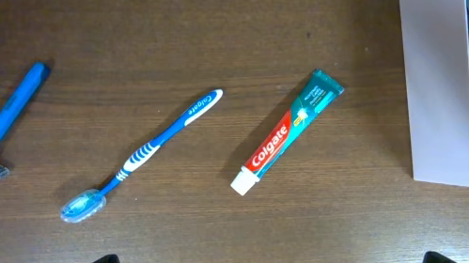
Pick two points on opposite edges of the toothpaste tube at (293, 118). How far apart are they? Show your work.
Actual size ≈ 14.4 cm
Edge pixels: (231, 185), (331, 78)
Size in the image = √((331 − 231)² + (185 − 78)²) = 146 px
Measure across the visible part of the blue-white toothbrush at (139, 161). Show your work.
Actual size ≈ 18.4 cm
Edge pixels: (64, 221), (221, 97)
Size in the image = √((221 − 64)² + (221 − 97)²) = 200 px
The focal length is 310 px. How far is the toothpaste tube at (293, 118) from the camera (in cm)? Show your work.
Depth = focal length × actual size ÷ size in the image = 310 × 14.4 ÷ 146 = 30.6 cm
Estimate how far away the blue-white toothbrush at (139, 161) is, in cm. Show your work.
Depth = focal length × actual size ÷ size in the image = 310 × 18.4 ÷ 200 = 28.5 cm
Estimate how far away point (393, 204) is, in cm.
31.5
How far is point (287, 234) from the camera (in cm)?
30.7
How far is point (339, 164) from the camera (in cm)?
31.1
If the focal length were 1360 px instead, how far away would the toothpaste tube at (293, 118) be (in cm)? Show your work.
Depth = focal length × actual size ÷ size in the image = 1360 × 14.4 ÷ 146 = 134.1 cm
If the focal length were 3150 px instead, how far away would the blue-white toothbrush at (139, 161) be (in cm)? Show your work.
Depth = focal length × actual size ÷ size in the image = 3150 × 18.4 ÷ 200 = 289.8 cm
